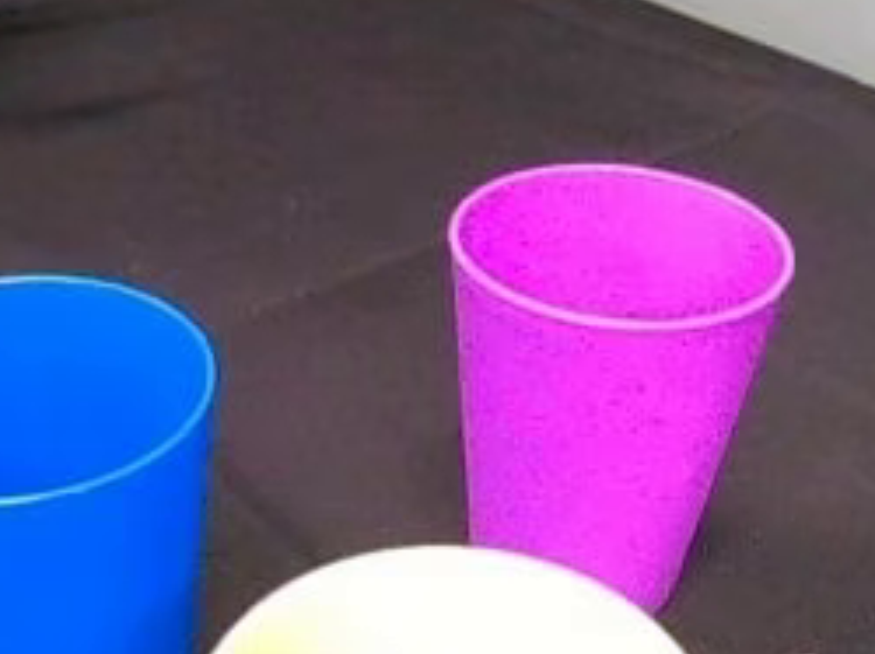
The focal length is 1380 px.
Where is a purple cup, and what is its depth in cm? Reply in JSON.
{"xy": [621, 288], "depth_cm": 29.5}
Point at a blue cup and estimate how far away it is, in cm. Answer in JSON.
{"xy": [8, 435], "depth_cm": 25.2}
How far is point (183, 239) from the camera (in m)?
0.42
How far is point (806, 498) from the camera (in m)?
0.33
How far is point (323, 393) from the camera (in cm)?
35.8
